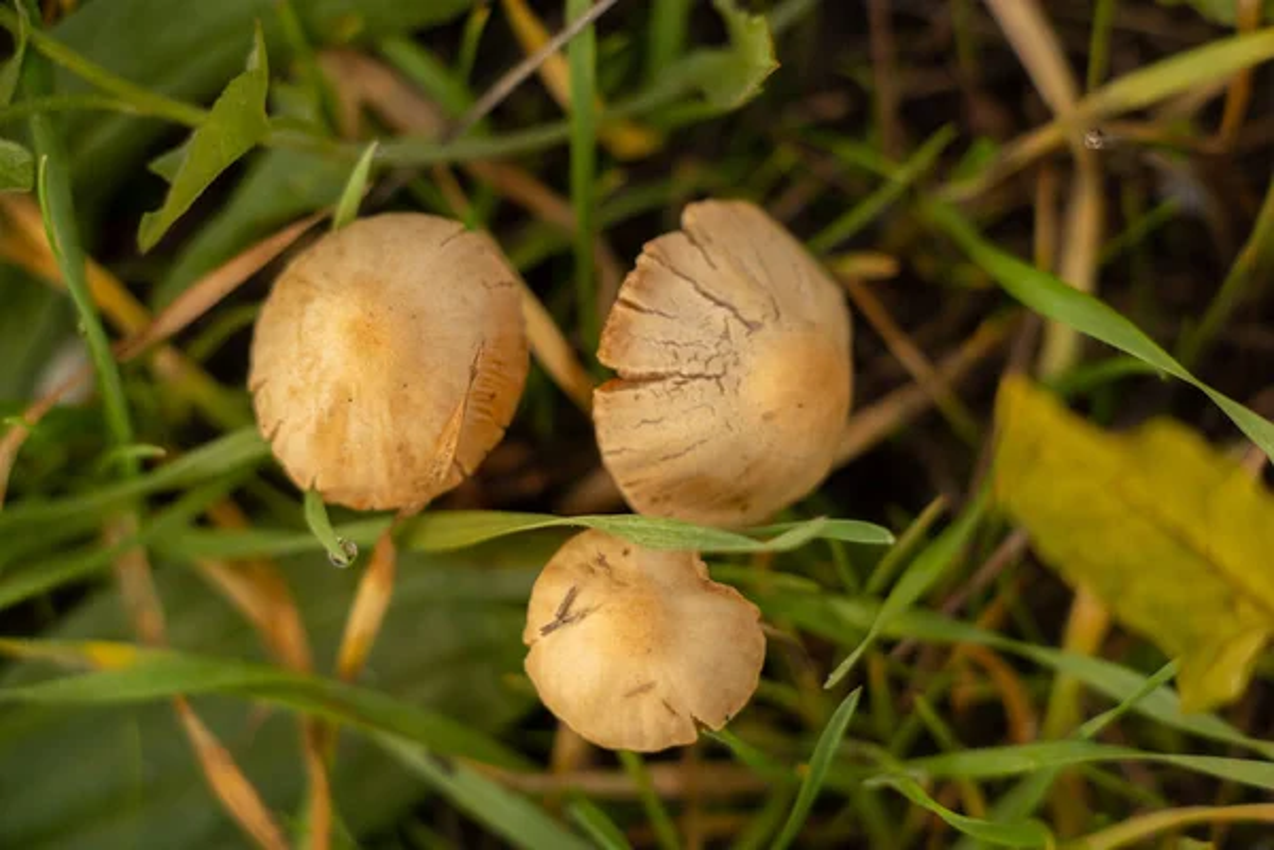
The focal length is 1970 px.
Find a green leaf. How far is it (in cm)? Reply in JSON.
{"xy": [629, 528], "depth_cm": 20.8}
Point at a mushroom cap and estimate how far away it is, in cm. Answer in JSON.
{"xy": [725, 370], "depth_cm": 21.2}
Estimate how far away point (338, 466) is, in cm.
21.4
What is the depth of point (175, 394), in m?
0.266
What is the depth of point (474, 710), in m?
0.262
